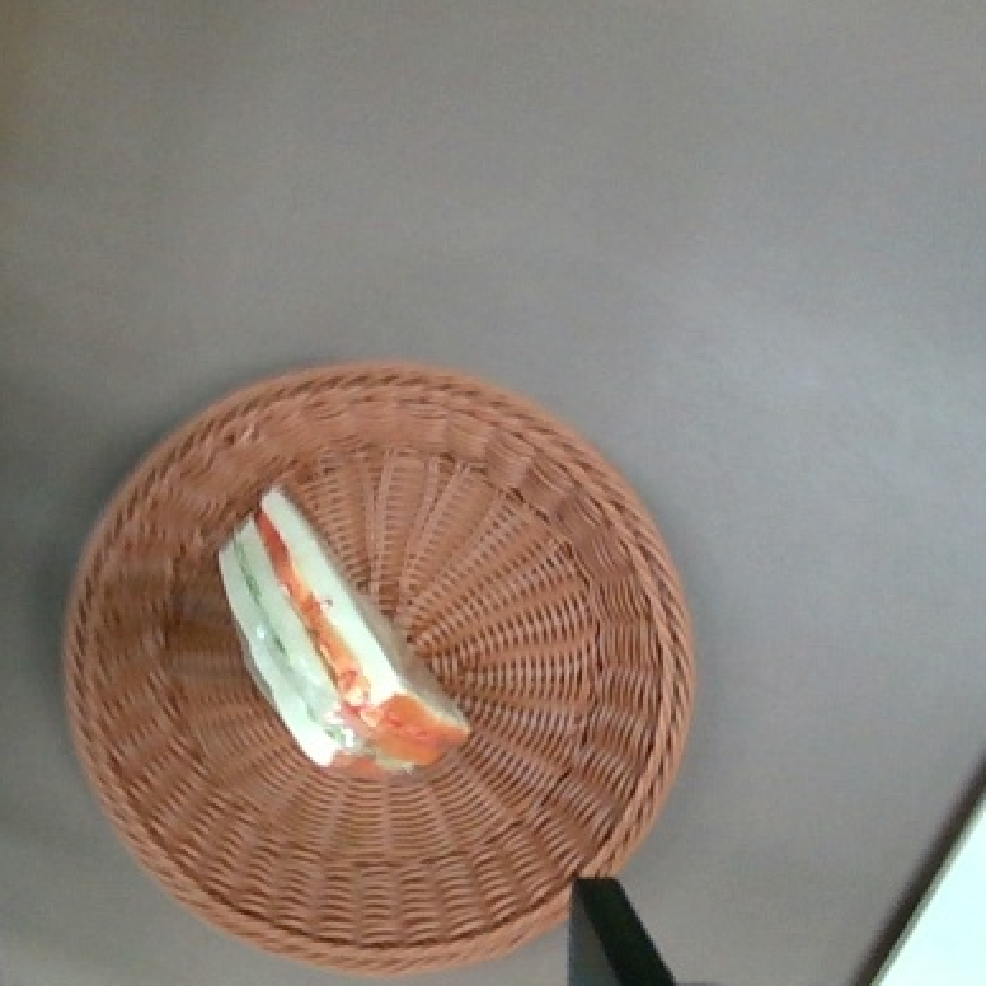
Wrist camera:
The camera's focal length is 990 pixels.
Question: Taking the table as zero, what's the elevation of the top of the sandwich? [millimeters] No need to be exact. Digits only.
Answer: 129

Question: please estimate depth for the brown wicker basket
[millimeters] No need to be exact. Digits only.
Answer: 491

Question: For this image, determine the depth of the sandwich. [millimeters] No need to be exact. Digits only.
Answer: 395

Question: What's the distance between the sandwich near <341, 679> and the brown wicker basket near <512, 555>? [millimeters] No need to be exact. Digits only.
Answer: 134

